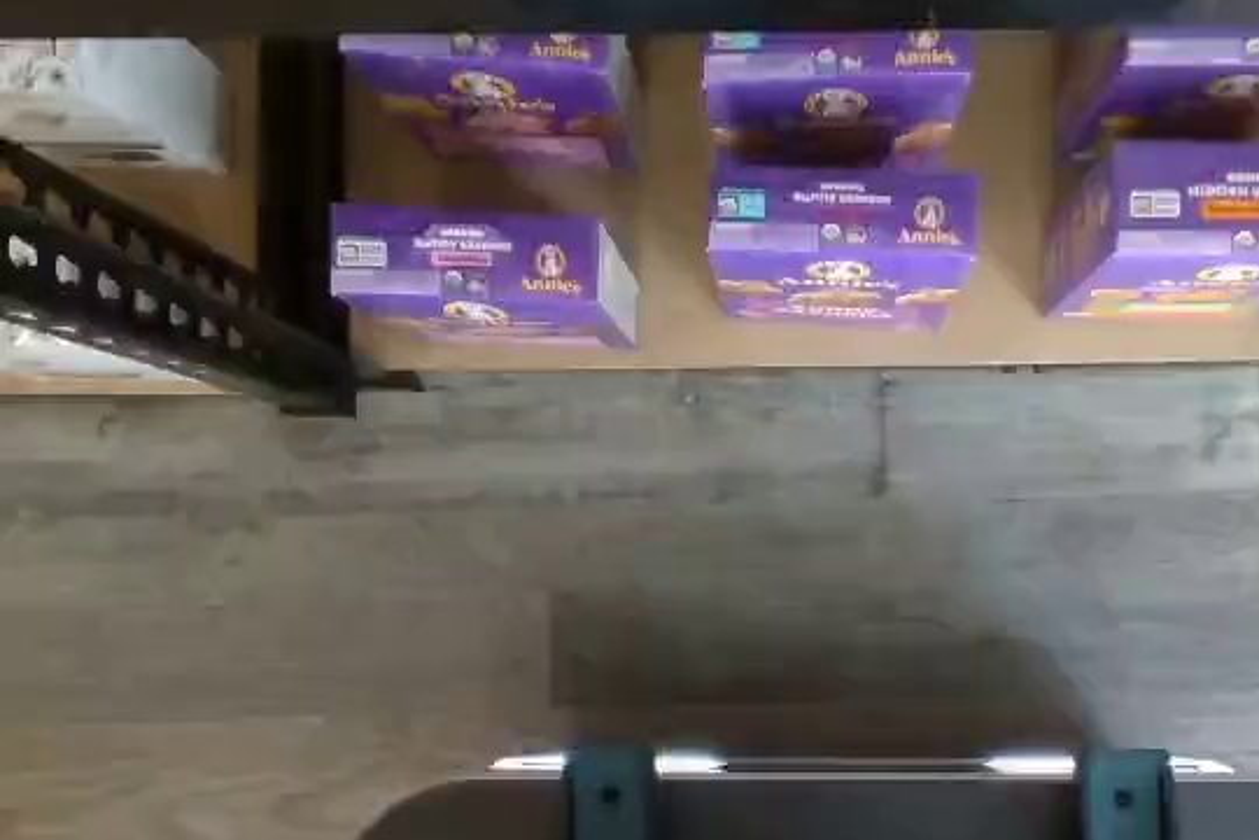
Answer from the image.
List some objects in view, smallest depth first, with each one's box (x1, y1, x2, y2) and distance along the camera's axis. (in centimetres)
- purple cracker box: [709, 166, 977, 329], 72.3 cm
- purple cracker box: [331, 203, 639, 348], 72.6 cm
- purple cracker box: [702, 30, 975, 168], 73.4 cm
- white box: [0, 37, 224, 170], 76.0 cm
- purple cracker box: [340, 33, 634, 166], 79.7 cm

